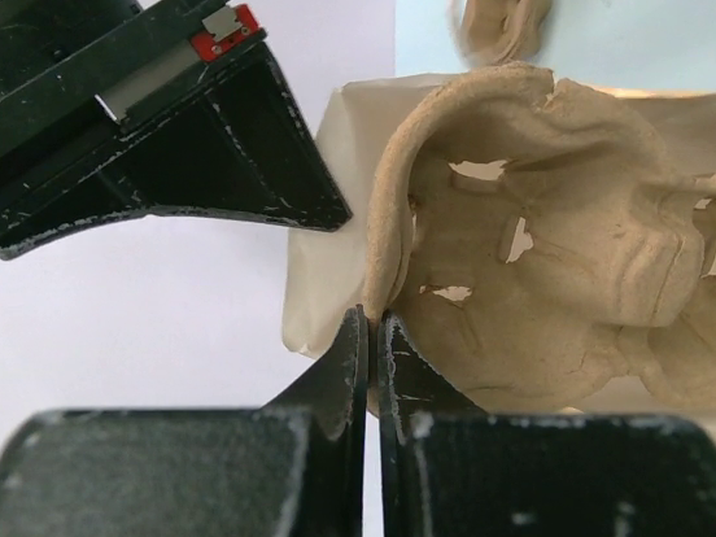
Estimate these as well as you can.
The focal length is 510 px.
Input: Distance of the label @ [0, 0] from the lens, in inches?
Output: 5.2
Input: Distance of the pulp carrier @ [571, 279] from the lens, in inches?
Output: 6.8
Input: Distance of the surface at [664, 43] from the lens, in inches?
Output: 16.8
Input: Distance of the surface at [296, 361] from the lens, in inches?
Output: 30.3
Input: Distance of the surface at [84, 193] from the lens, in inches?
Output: 6.2
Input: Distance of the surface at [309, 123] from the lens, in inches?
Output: 30.4
